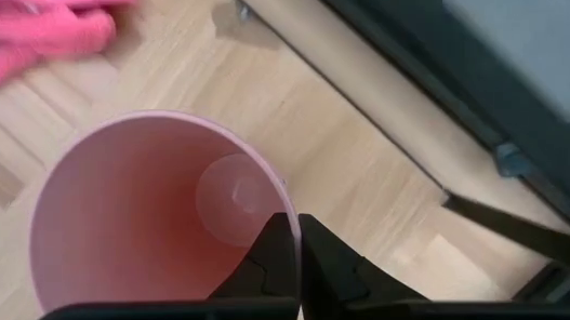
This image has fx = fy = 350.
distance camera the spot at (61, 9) The spot at (61, 9) sits about 21.7 cm away.
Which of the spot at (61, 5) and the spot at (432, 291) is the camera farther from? My answer is the spot at (432, 291).
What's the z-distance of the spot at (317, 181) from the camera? 21.0 cm or so.
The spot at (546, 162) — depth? About 22.6 cm from the camera.
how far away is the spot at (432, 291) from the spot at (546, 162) 11.3 cm or so.
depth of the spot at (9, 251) The depth is 21.8 cm.
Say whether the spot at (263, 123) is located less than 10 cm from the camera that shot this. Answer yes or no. No
